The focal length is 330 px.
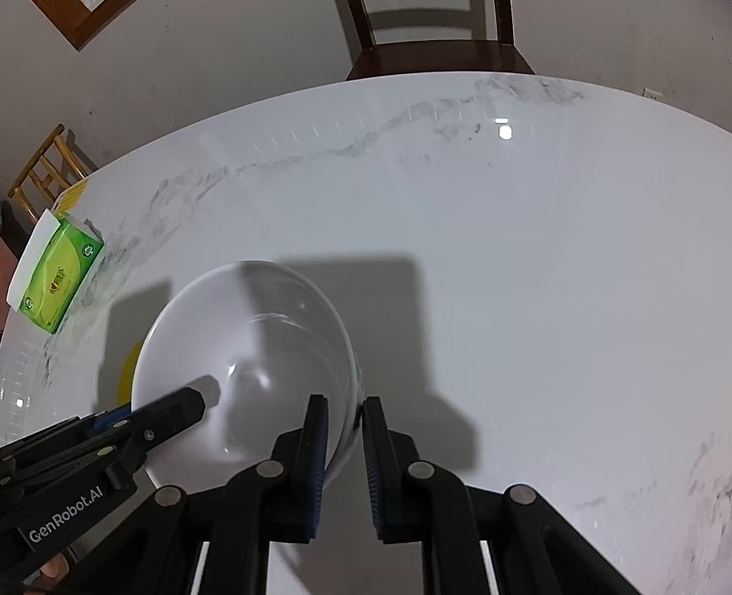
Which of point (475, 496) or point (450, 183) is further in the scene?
point (450, 183)

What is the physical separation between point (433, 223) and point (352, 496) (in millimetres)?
162

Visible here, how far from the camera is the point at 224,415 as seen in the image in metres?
0.164

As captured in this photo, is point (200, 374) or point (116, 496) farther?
point (200, 374)

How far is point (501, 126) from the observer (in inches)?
8.77

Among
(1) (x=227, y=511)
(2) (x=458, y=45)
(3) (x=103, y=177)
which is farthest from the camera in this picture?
(2) (x=458, y=45)

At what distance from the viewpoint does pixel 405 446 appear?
91 mm

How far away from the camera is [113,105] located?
0.770 metres

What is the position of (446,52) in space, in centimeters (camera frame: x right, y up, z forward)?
(18.3, 52.8, 56.0)

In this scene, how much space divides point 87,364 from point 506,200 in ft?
1.261

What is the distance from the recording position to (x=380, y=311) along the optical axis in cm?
18.5

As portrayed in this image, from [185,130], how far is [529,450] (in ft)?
1.597

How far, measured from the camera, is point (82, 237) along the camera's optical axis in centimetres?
27.2

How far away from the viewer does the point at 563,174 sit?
193 millimetres

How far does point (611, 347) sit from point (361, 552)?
170mm

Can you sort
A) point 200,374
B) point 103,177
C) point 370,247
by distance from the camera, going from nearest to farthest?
1. point 200,374
2. point 370,247
3. point 103,177

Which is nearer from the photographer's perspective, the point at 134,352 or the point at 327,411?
the point at 327,411

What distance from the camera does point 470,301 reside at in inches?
6.88

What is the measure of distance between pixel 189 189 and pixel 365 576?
0.348 m

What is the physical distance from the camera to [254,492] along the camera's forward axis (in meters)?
0.064

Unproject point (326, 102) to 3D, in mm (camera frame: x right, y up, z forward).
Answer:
(-35, 193, 287)

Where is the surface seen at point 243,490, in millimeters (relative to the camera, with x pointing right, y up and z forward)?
(-28, -45, 64)

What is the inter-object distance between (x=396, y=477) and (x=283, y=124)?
31.6cm
